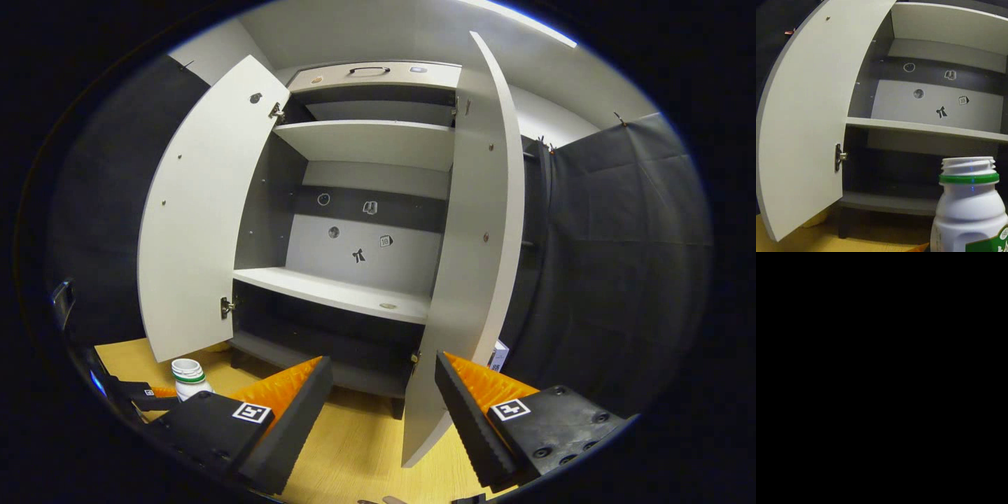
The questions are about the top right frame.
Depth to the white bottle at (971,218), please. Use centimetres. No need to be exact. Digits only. 8
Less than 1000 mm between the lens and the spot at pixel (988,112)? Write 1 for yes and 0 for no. 1
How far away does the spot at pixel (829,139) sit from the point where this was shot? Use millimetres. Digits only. 379
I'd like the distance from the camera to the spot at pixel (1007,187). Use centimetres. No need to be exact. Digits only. 45
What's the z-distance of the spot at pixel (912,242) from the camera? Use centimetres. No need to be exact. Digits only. 41
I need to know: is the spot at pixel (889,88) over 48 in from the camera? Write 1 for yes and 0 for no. 0
